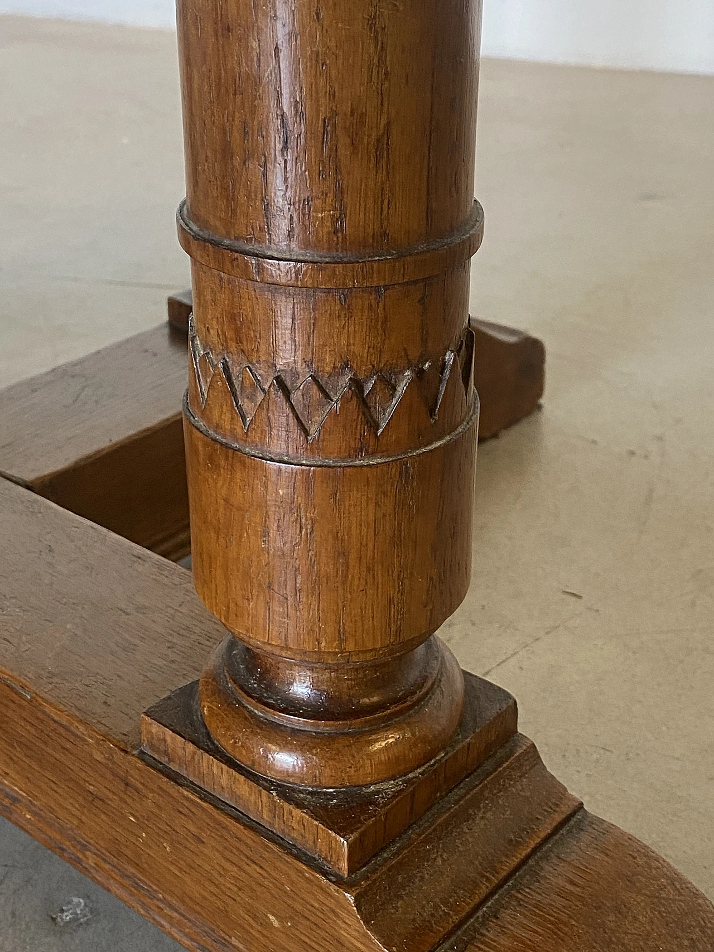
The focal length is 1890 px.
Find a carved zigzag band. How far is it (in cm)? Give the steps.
Location: (327, 391)
Endpoints: (196, 382), (464, 386)
Size in pixels = √((464 - 196)² + (386 - 382)²) = 268 px
Actual size ≈ 8.7 cm
Distance = focal length × actual size / size in pixels = 1890 × 8.7 / 268 = 61.4 cm
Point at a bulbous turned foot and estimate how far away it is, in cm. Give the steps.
Location: (332, 713)
Endpoints: (201, 711), (460, 713)
Size in pixels = √((460 - 201)² + (713 - 711)²) = 259 px
Actual size ≈ 9.4 cm
Distance = focal length × actual size / size in pixels = 1890 × 9.4 / 259 = 68.6 cm
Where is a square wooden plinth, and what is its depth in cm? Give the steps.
Location: (327, 812)
Endpoints: (145, 752), (493, 752)
Size in pixels = 493 - 145 = 348 px
Actual size ≈ 12.7 cm
Distance = focal length × actual size / size in pixels = 1890 × 12.7 / 348 = 69.0 cm
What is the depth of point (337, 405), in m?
0.609
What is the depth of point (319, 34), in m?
0.569
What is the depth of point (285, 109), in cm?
57.9
